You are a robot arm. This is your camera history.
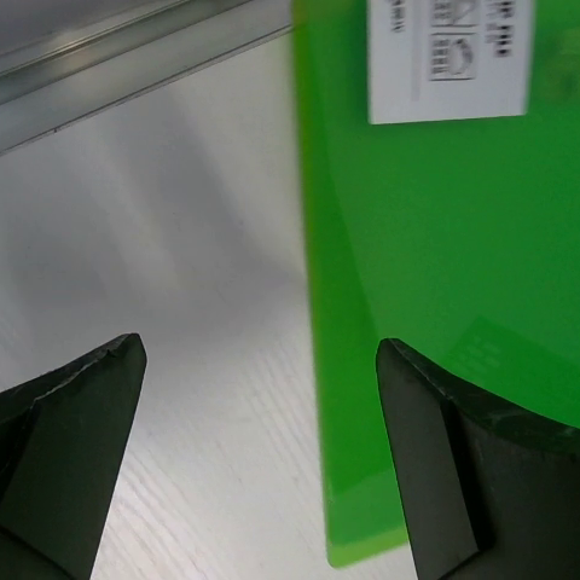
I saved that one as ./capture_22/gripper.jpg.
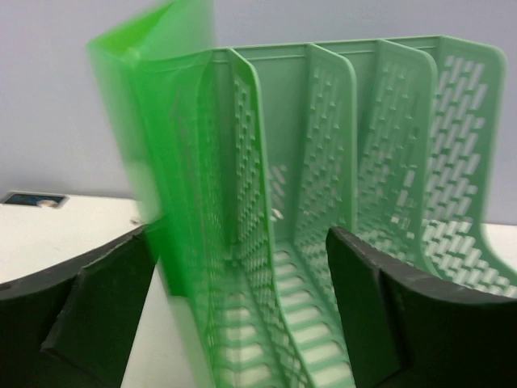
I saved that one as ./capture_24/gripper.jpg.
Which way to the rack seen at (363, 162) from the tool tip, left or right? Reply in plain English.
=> The rack seen at (363, 162)? right.
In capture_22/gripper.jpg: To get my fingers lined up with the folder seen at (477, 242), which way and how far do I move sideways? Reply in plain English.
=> My estimate is 9.3 cm right.
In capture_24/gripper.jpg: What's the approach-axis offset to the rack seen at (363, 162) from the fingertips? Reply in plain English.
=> 19.8 cm or so.
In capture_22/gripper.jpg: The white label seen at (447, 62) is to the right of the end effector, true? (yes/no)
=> yes
